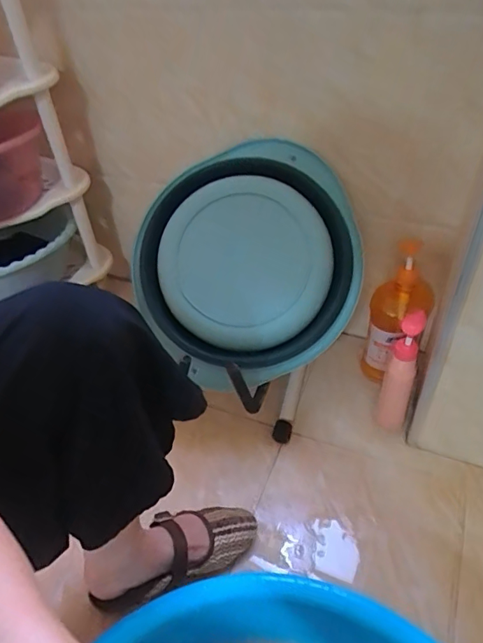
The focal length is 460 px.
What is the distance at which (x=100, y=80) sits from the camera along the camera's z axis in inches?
33.53

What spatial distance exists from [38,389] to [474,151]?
0.74m

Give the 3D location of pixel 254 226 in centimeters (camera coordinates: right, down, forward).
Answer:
(2.1, -15.4, 75.4)

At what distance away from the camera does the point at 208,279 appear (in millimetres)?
741

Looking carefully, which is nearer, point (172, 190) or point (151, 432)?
point (151, 432)

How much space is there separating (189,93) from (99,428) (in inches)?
24.77

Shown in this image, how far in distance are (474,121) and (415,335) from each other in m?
0.34

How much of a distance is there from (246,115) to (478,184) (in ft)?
1.40

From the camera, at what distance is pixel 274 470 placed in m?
0.77

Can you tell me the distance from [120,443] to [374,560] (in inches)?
18.03

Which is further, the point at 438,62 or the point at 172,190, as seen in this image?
the point at 172,190

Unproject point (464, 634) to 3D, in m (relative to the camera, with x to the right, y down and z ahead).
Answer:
(0.287, 0.402, 0.597)

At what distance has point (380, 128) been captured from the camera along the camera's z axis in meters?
0.73

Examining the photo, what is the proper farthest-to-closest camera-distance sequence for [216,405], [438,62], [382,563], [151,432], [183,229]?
[216,405] → [183,229] → [382,563] → [438,62] → [151,432]

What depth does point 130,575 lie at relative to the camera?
608 millimetres

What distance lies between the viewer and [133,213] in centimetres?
101.2

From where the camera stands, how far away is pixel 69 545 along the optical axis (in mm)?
543

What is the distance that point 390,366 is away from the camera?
0.74 meters

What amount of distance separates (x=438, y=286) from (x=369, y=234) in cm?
15.3

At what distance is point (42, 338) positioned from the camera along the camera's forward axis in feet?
1.23

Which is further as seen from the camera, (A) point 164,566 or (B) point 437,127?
(B) point 437,127

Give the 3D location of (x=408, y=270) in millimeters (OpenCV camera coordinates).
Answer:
(269, -82, 747)

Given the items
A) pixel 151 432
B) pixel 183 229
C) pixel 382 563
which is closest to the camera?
pixel 151 432
